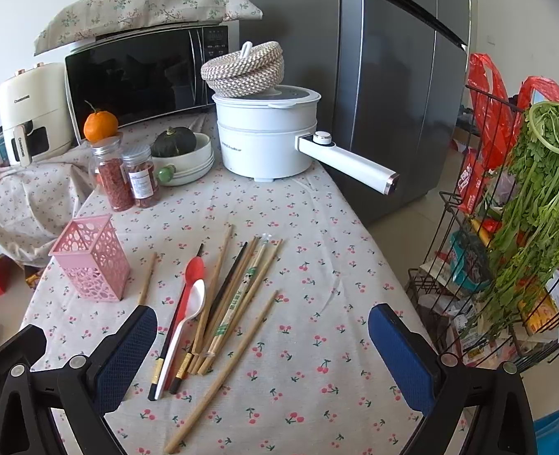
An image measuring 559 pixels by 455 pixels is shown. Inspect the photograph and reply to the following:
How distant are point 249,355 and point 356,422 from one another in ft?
0.45

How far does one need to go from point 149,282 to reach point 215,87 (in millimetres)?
369

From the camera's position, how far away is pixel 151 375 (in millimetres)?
220

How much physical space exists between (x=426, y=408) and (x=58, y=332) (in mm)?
406

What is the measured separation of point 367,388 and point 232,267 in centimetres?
23.7

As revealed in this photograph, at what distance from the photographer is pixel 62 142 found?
506 millimetres

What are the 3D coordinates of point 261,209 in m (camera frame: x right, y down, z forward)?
(-0.033, -0.033, 0.468)

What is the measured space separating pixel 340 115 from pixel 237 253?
44.1 centimetres

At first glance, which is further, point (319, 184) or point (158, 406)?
point (319, 184)

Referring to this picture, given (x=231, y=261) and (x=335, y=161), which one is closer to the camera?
(x=231, y=261)

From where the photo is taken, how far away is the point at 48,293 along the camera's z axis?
0.28 metres

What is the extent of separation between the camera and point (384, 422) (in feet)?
0.60

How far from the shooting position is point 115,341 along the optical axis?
0.07 m

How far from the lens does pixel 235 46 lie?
0.59 meters

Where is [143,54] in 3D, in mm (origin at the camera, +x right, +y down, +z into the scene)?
(-331, -440, 462)

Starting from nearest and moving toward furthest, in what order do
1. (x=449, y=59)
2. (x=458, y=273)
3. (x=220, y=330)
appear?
(x=220, y=330), (x=458, y=273), (x=449, y=59)

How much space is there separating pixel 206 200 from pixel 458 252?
46.3 cm

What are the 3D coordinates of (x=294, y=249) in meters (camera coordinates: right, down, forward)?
(0.023, 0.034, 0.390)

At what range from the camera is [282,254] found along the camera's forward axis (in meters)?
0.38

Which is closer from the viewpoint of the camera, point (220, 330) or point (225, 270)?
point (220, 330)

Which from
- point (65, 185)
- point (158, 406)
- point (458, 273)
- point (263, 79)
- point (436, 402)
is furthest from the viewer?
point (65, 185)

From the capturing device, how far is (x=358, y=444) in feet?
0.55

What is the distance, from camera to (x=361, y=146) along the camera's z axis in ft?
2.05
